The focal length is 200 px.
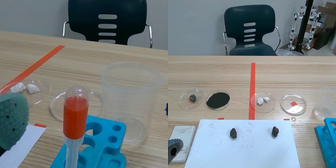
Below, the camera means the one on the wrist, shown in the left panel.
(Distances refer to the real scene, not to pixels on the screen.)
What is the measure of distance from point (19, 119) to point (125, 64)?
0.187 m

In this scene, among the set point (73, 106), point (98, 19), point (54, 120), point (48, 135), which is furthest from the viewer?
point (98, 19)

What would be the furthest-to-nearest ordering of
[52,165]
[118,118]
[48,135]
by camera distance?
[48,135], [118,118], [52,165]

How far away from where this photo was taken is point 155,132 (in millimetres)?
286

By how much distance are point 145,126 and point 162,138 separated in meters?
0.046

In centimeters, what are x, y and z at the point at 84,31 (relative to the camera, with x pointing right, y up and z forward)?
(0.4, 31.6, 123.4)

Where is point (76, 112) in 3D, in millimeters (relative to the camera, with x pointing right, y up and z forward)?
(-3, -14, 96)

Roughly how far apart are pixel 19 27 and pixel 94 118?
1179mm

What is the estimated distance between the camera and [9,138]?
109 millimetres

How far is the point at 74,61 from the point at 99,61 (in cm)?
6.0

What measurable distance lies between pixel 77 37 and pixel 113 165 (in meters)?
1.190

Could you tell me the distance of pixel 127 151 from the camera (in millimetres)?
259

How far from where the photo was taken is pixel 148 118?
248mm

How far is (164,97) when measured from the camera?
0.362 m

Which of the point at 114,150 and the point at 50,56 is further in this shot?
the point at 50,56

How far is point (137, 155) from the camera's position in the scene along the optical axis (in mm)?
252

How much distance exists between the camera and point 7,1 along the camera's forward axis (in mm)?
1182

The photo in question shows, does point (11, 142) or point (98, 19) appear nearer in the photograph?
point (11, 142)

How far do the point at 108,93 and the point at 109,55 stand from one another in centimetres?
32.0

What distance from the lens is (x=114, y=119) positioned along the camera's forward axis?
25.1 cm

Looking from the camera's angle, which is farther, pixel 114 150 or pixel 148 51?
pixel 148 51

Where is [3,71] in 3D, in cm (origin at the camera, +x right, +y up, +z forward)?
(-17.5, 2.7, 47.1)

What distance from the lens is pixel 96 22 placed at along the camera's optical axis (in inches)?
47.65
